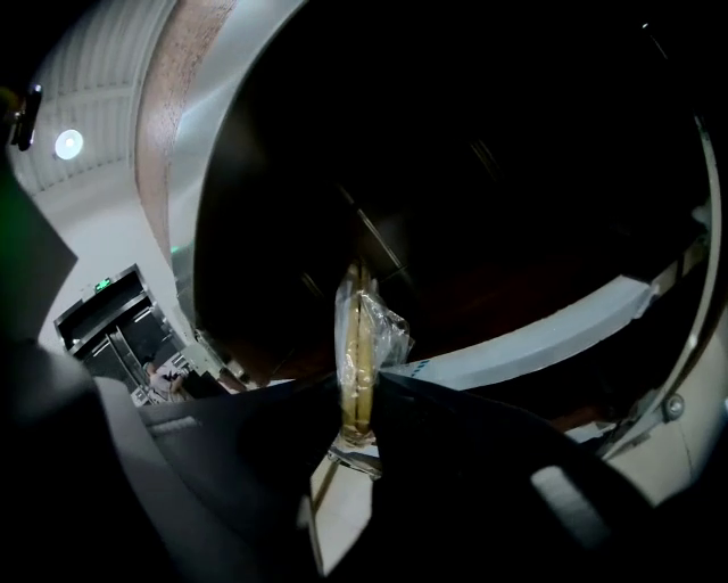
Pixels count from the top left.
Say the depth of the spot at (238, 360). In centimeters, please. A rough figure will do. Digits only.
40
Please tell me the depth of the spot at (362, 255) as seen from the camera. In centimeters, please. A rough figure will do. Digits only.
55
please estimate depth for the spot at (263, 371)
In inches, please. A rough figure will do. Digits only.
17
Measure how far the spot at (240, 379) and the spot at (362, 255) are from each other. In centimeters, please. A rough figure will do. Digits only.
52
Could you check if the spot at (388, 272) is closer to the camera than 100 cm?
yes
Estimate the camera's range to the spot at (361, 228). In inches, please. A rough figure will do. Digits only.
20
